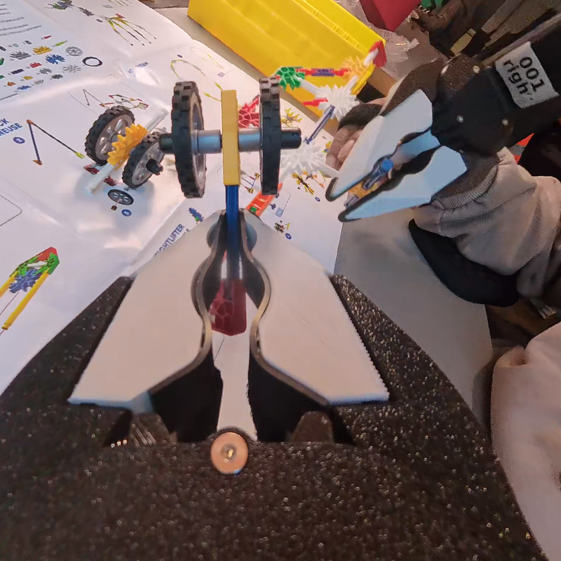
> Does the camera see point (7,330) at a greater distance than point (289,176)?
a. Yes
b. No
b
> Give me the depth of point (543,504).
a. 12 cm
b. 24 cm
b
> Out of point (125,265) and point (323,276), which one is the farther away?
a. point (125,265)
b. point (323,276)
a
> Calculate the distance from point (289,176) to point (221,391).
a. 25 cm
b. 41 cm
a
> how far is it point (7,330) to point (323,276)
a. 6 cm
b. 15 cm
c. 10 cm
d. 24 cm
b
